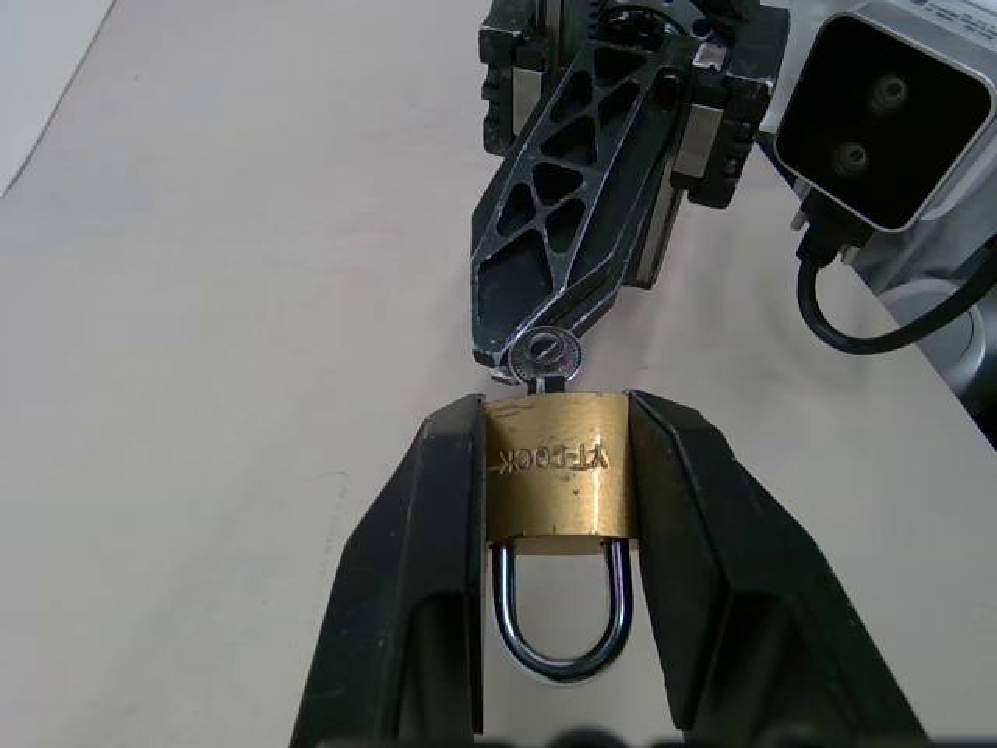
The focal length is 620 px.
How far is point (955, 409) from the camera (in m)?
0.206
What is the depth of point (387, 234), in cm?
26.7
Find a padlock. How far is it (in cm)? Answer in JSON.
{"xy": [558, 483], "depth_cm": 9.1}
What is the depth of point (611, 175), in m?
0.116
